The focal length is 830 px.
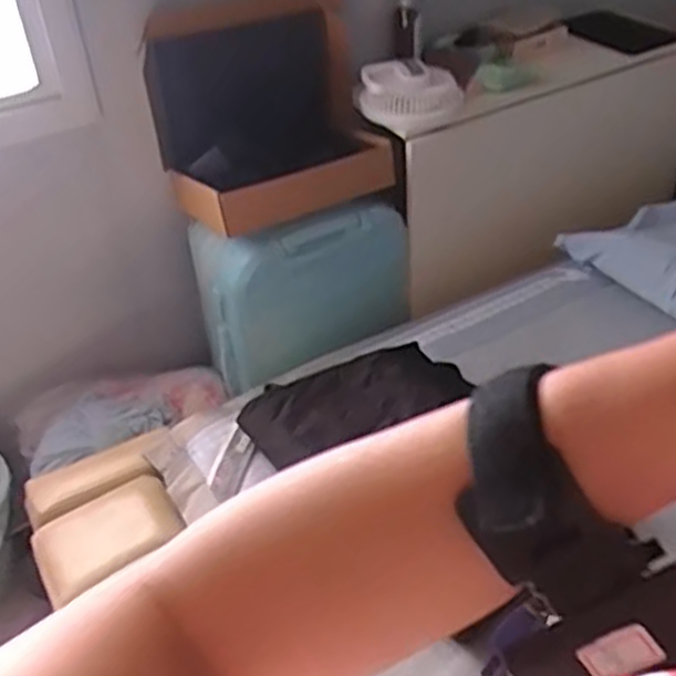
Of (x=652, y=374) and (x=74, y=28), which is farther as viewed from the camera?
(x=74, y=28)

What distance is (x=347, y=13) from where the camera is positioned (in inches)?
63.72

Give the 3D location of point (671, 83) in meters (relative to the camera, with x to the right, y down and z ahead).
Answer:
(0.726, -0.555, 1.788)

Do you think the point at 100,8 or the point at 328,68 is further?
the point at 328,68

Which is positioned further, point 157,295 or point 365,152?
point 157,295

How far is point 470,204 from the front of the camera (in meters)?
1.674

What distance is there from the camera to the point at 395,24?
1.670m

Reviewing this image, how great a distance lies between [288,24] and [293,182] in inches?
13.37

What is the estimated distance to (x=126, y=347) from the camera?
1.989 m

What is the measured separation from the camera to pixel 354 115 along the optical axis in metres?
1.724

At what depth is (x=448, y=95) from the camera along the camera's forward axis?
1562mm

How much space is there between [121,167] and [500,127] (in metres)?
0.757

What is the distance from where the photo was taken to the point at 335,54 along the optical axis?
5.407 feet

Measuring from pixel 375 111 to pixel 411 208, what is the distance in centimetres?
20.3

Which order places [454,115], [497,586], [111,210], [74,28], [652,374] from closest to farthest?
[652,374] < [497,586] < [74,28] < [454,115] < [111,210]

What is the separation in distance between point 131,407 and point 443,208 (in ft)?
2.474

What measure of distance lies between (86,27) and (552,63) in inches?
37.04

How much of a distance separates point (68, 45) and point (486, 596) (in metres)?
1.389

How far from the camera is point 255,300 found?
5.311ft

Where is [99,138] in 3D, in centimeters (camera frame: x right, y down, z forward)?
(-45.6, -38.0, 158.9)

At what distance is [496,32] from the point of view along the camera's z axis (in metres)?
1.817

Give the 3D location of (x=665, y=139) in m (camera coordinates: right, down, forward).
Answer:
(0.766, -0.463, 1.921)

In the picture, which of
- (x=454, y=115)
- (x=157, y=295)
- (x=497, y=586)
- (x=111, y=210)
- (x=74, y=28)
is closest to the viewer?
(x=497, y=586)
